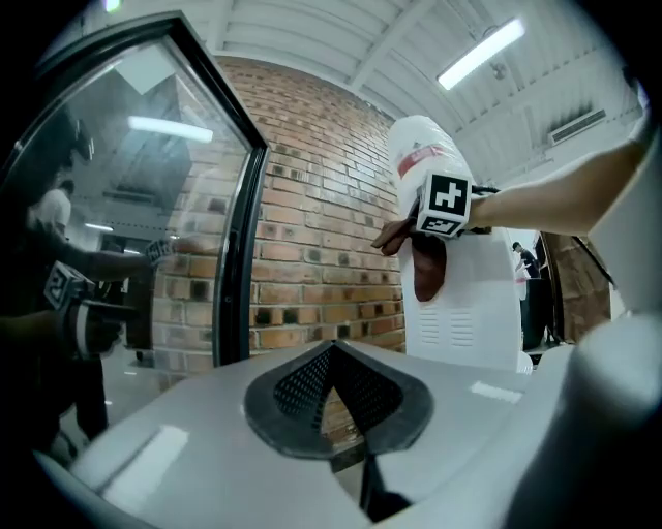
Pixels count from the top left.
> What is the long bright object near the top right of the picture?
It is a ceiling light.
> Which object lies further away from the lens, the spot at pixel (313, 272) or the spot at pixel (379, 293)?
the spot at pixel (379, 293)
> How much distance separates the camera from the point at (426, 263)? I need it in mm.
about 331mm
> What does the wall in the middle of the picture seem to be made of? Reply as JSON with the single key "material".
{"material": "brick"}
> Does the spot at pixel (306, 166) or the spot at pixel (447, 155) sit farther from the camera?
the spot at pixel (306, 166)
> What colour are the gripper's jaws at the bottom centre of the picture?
The gripper's jaws are black.
